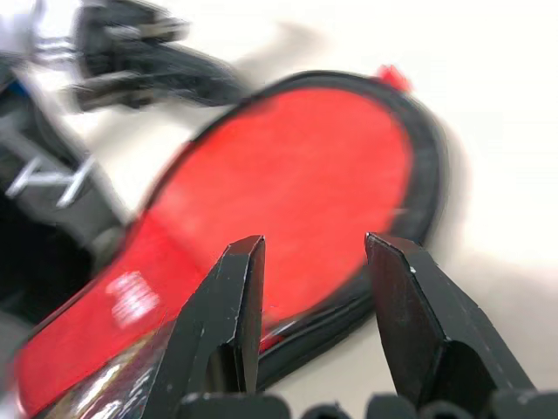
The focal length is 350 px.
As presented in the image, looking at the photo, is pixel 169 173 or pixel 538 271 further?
pixel 169 173

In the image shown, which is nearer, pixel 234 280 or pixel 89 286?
pixel 234 280

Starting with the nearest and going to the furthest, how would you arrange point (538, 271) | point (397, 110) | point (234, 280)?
point (234, 280), point (538, 271), point (397, 110)

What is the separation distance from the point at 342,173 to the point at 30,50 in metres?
0.246

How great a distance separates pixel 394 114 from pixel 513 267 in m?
0.097

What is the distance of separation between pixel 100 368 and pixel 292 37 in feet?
0.909

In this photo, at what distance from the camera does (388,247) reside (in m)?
0.084

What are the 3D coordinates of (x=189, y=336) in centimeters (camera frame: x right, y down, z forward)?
(-1.5, 2.3, 6.1)

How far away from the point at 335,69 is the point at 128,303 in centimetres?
21.3

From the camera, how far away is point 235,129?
0.238m

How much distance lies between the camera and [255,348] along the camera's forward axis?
74mm

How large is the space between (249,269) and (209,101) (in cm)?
19.1

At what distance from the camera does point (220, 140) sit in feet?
0.784

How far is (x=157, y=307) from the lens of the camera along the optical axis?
18.3cm

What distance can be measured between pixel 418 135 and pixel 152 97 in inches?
7.55

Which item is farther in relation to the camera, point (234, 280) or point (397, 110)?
point (397, 110)

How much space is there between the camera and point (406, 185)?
0.165 m

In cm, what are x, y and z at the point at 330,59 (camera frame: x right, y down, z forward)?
(4.2, -11.5, 26.2)

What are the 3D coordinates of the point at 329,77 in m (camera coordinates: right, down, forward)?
(0.035, -0.087, 0.227)

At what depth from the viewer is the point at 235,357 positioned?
60mm

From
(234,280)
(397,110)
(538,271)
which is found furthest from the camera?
(397,110)

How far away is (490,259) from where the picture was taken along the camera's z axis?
5.82 inches

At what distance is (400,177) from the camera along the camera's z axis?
168 mm
